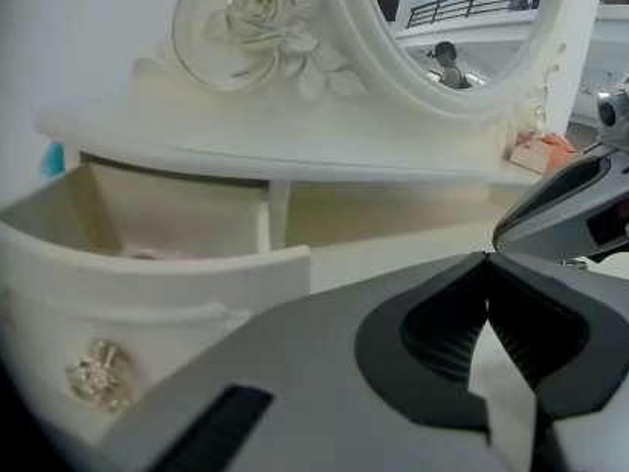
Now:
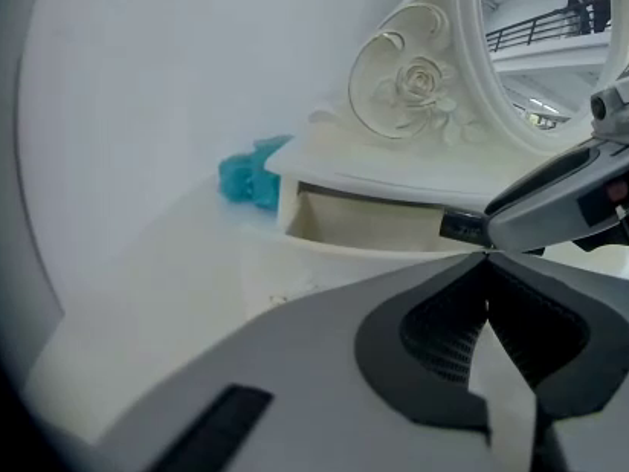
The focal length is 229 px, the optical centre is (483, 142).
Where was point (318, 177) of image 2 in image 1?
moved
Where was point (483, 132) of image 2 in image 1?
[359, 83]
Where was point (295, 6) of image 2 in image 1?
out of view
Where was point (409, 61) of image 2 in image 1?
out of view
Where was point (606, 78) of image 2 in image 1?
[533, 38]
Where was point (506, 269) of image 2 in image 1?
on the gripper
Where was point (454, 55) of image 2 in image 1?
out of view
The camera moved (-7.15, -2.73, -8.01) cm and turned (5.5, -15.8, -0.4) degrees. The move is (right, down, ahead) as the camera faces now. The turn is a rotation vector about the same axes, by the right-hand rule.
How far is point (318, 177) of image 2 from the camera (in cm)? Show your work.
In image 1: it moved, so can't triangulate
Depth ~ 14.4 cm
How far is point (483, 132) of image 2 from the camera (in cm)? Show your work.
In image 1: (359, 83)
Lens distortion: too large to triangulate
Depth ~ 36.3 cm
